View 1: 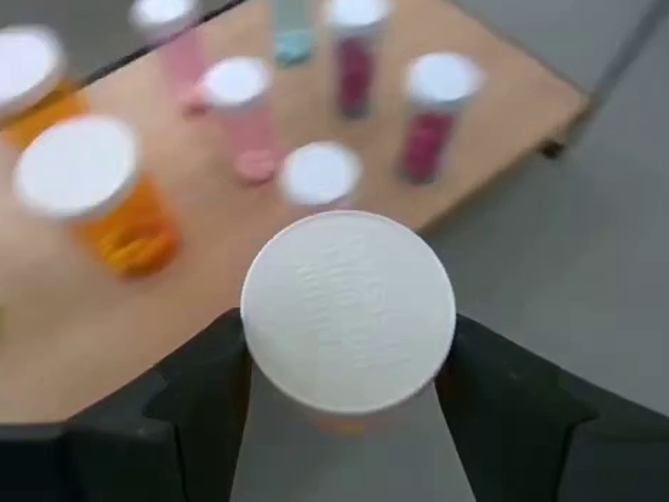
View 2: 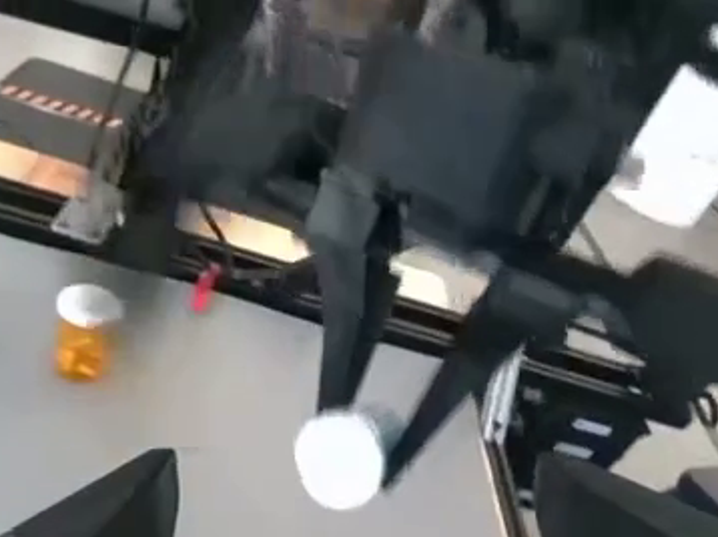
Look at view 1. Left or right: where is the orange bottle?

left

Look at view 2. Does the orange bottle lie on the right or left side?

left

